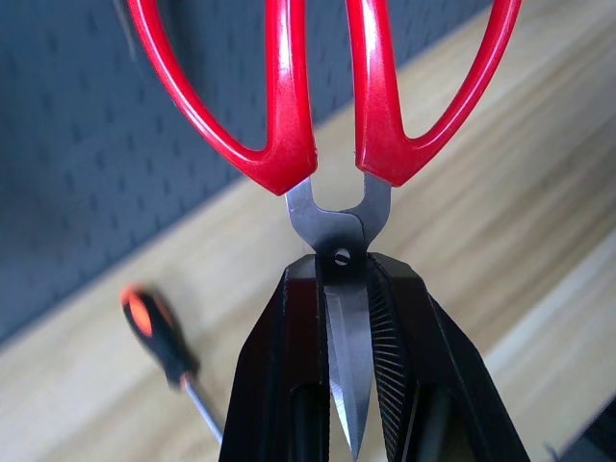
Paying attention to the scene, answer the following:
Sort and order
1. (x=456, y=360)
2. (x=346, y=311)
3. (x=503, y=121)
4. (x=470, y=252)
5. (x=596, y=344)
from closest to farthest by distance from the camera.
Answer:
(x=456, y=360) < (x=346, y=311) < (x=596, y=344) < (x=470, y=252) < (x=503, y=121)

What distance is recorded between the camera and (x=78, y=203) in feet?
0.944

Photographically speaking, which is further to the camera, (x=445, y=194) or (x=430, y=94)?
(x=430, y=94)

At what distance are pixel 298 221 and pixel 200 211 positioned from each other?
0.258 m

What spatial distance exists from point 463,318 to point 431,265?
0.135ft

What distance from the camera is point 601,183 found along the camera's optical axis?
261mm

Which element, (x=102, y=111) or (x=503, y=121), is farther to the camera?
(x=503, y=121)

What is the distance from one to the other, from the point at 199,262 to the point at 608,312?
27.6cm

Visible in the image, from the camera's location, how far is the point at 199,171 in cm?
32.5

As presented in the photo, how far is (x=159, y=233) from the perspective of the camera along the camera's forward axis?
330 mm

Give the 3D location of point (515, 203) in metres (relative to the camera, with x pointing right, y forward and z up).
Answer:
(0.149, 0.269, 0.022)

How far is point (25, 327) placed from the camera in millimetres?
310

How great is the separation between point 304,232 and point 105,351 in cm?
25.2

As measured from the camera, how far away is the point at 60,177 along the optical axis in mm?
268

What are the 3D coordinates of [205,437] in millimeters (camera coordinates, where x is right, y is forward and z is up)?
(-62, 229, -124)

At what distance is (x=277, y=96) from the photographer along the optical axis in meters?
0.079

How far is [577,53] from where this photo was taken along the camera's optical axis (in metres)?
0.337

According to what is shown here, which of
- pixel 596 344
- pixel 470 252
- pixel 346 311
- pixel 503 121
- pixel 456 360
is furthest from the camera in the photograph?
pixel 503 121

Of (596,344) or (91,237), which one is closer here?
(596,344)

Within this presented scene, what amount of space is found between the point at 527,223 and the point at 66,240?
1.127 ft

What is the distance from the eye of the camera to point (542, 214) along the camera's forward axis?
25.9 cm

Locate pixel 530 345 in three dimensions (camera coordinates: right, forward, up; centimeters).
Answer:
(12.8, 21.5, -6.4)

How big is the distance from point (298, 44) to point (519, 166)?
26.6 cm
